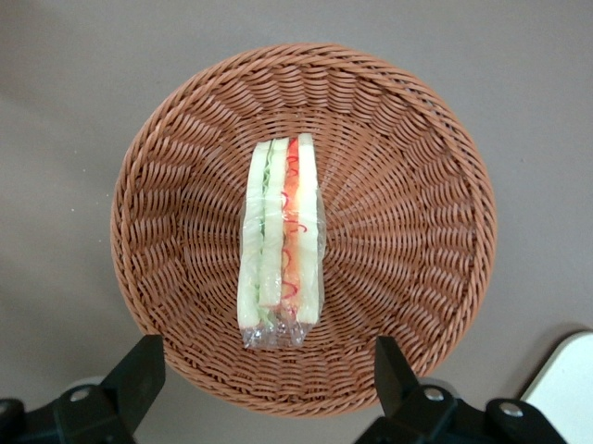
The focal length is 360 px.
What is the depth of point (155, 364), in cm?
14.0
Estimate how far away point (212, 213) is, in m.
0.314
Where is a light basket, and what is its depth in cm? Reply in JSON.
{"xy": [417, 213], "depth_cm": 30.7}
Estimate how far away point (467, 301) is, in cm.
27.3
